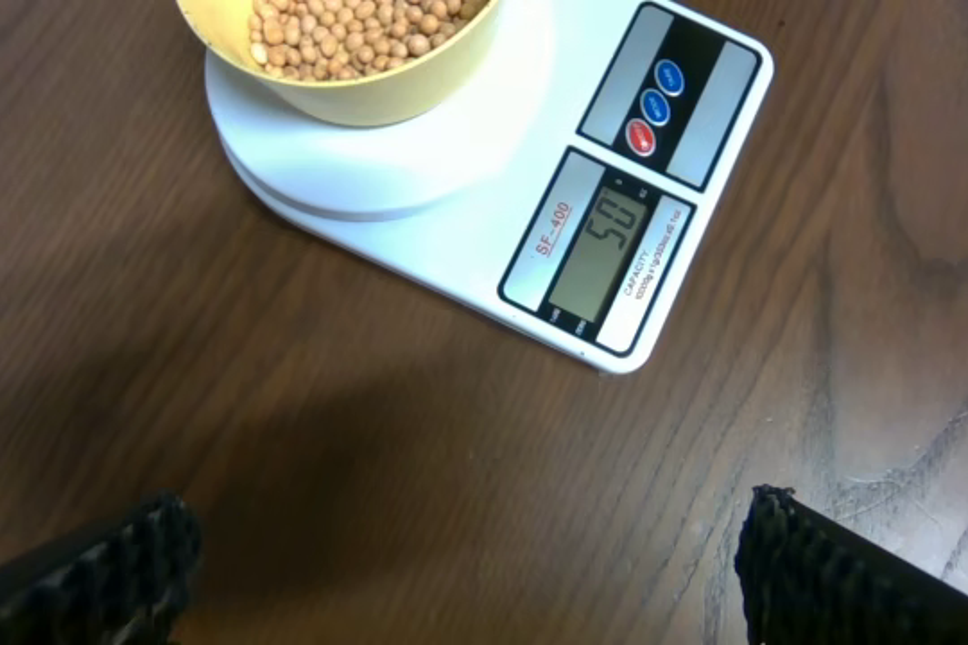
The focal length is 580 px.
If you index the photo as a matrix with rows counted from the top, does the display sit in an earlier row than the blue button located at (671, 79)? no
Would a gripper nudging the blue button located at (671, 79) straight to the image's vertical midline push it left or right? left
